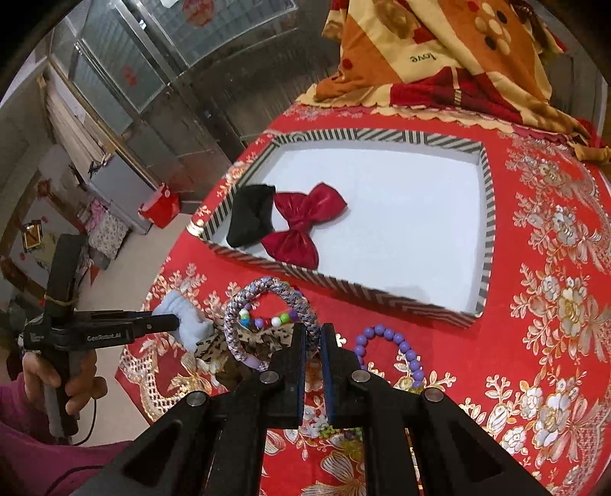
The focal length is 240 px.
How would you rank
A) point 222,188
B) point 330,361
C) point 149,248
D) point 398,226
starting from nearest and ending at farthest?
point 330,361, point 398,226, point 222,188, point 149,248

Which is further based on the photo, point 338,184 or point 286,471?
point 338,184

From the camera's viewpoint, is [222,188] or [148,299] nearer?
[148,299]

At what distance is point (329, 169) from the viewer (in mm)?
313

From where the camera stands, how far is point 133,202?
2.068 metres

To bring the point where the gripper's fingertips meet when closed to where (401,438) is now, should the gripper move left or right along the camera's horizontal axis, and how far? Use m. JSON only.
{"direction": "right", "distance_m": 0.023}

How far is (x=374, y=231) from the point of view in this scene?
0.239 metres

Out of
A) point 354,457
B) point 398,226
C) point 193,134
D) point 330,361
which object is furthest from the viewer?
point 193,134

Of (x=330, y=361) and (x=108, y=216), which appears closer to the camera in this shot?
(x=330, y=361)

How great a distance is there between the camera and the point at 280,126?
447 mm

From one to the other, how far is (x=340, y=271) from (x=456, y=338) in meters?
0.128

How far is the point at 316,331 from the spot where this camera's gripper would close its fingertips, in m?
0.007

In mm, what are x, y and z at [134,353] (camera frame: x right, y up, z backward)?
(-284, -135, -291)

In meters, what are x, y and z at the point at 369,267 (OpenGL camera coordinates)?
(0.059, 0.003, -0.222)

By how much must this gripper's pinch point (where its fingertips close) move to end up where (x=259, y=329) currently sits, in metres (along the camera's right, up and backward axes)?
(-0.047, -0.019, -0.086)

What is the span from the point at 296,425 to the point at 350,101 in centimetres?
54.4

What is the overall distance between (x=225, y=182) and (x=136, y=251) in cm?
261.3

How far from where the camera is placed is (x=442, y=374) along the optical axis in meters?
0.156

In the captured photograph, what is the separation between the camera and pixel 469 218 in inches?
8.01

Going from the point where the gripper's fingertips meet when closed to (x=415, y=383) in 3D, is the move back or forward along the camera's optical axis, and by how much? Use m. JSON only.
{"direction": "forward", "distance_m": 0.025}

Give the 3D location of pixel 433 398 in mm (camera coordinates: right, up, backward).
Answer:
(40, -41, -59)

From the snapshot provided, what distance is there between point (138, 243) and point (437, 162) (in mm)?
3015

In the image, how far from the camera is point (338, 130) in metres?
0.301

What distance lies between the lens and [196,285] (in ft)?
0.997

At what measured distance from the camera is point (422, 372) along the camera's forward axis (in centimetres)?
15.9

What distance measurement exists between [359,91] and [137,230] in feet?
9.613

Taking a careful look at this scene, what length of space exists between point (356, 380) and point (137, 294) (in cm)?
237.9
